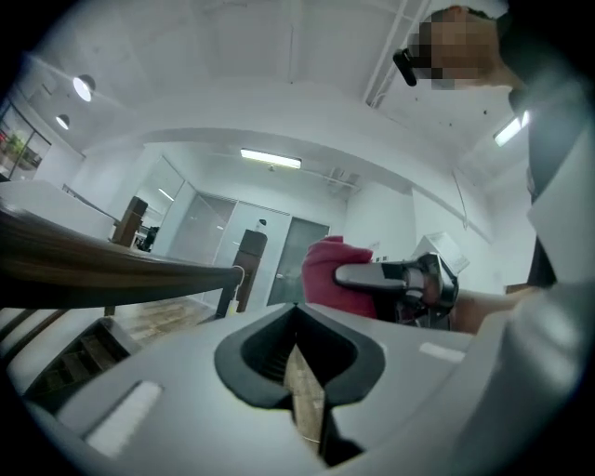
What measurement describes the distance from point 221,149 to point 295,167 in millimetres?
1728

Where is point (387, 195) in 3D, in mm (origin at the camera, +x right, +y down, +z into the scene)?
(1066, -500, 1435)

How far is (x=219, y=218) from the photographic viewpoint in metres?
2.630

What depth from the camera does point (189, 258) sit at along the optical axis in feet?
7.745

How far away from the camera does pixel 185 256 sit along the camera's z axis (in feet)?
7.740

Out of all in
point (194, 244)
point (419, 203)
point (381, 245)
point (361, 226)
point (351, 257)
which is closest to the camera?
point (351, 257)

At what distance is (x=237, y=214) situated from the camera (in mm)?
2649

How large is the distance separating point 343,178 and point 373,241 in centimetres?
158.9

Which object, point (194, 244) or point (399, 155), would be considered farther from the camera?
point (194, 244)

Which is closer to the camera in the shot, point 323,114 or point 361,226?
point 323,114

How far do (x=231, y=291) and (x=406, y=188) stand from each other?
1546 millimetres

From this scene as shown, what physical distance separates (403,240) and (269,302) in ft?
7.278

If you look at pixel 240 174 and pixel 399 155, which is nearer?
pixel 399 155

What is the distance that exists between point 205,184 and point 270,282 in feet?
8.331

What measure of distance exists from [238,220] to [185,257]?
1.323 metres

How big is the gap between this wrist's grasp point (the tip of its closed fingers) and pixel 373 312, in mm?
82

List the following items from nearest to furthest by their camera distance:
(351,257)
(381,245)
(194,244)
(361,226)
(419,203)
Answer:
(351,257) < (419,203) < (381,245) < (361,226) < (194,244)

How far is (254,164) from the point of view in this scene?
9.566ft

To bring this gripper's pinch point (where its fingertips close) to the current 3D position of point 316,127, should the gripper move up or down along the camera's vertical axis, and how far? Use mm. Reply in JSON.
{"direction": "up", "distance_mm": 1017}

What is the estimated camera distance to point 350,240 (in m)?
2.219

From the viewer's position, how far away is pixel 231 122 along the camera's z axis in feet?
3.241

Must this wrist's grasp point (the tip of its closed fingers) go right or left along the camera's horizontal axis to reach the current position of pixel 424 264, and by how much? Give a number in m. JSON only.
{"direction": "right", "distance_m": 0.145}

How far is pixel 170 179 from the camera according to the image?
6.637ft

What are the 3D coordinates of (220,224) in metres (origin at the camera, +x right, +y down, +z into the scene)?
(-1.503, -0.278, 2.607)

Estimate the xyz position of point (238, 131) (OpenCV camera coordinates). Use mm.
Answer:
(-500, -933, 998)

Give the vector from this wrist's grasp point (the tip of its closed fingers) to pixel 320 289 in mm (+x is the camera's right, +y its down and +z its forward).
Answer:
(21, 7, 48)

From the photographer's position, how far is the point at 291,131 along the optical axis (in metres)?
0.990
